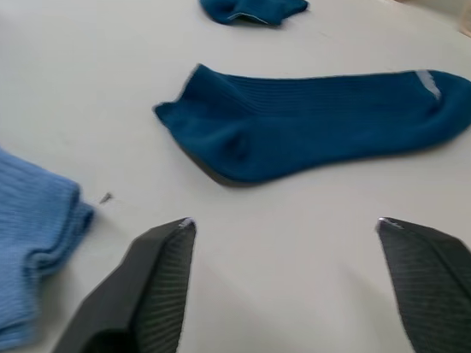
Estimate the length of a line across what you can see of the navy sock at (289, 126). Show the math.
Real size ≈ 18.8 cm
Edges: (162, 124), (462, 131)
Size in pixels = sqrt((462 - 162)^2 + (131 - 124)^2) = 300 px
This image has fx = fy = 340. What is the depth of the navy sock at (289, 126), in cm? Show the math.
Distance = focal length * real size / size in pixels = 340 * 18.8 / 300 = 21.3 cm
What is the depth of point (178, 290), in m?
0.083
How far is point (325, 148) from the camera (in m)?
0.190
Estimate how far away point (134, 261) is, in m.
0.070
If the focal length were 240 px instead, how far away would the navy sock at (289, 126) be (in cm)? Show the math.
Distance = focal length * real size / size in pixels = 240 * 18.8 / 300 = 15.0 cm
